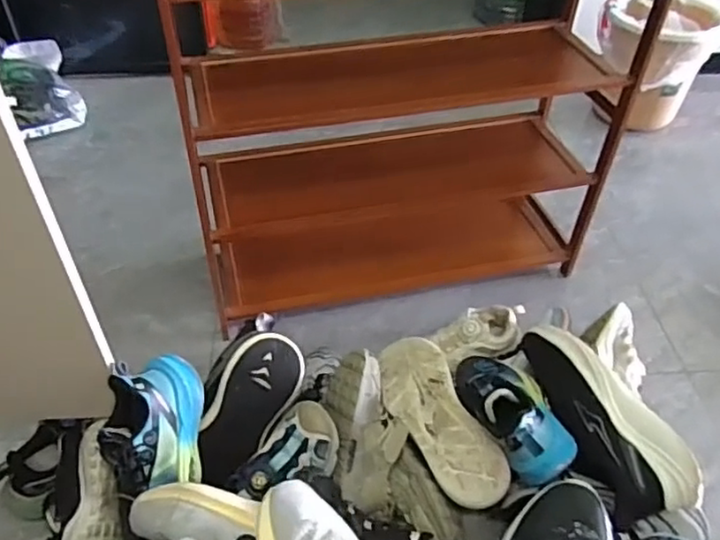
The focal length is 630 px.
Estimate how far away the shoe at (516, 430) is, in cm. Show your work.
Edges: (471, 356), (559, 477)
True size across the line of sight ≈ 20.7 cm
Size in pixels = √((559 − 471)² + (477 − 356)²) = 150 px
Depth = focal length × true size / size in pixels = 630 × 20.7 / 150 = 86.9 cm
